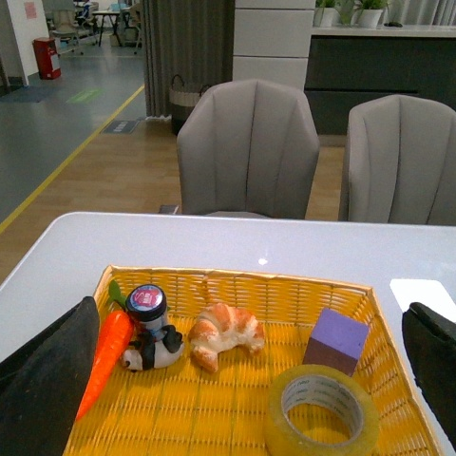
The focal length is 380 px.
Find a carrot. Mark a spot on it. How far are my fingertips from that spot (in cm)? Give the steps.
Where the fingertips would meet: at (245, 313), depth ≈ 10.2 cm
Carrot: at (106, 356), depth ≈ 43.2 cm
Ahead = object depth - fingertip depth = 43.2 - 10.2 = 33.0 cm
Right of the fingertips ≈ -12.9 cm
Down from the fingertips ≈ 12.0 cm
Distance = sqrt(ahead^2 + right^2 + down^2) = sqrt(33.0^2 + (-12.9)^2 + 12.0^2) = 37.4 cm
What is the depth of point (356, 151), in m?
0.966
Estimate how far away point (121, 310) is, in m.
0.483
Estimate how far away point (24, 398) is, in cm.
6.8
